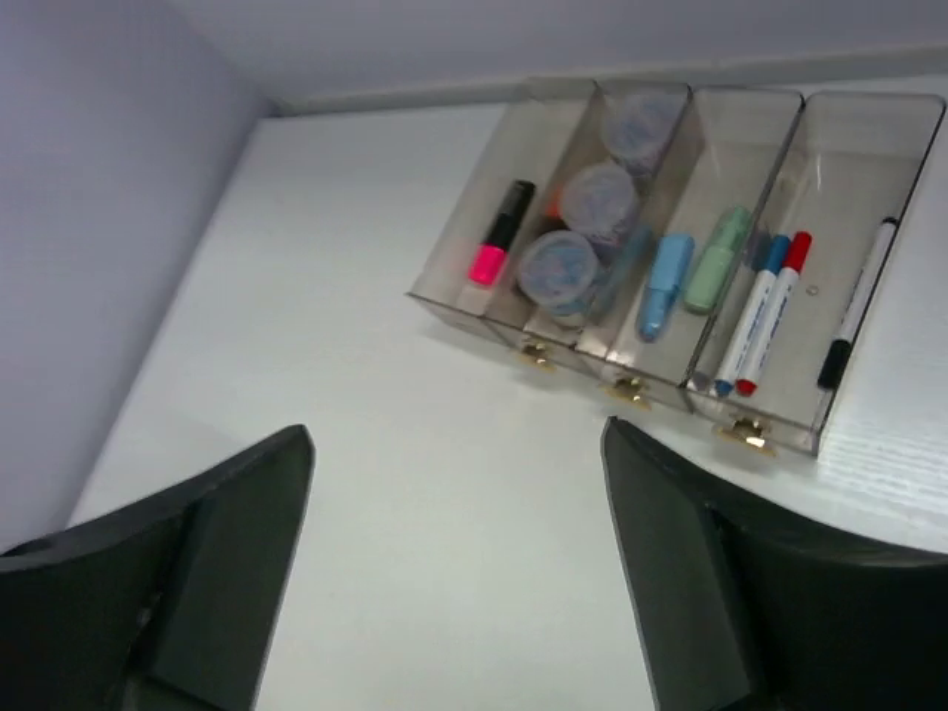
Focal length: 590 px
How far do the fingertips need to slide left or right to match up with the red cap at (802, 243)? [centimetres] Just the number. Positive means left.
-23
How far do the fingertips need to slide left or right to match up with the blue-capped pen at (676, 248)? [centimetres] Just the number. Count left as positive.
-16
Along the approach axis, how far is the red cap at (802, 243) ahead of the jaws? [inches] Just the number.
9
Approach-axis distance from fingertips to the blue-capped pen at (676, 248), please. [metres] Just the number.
0.27
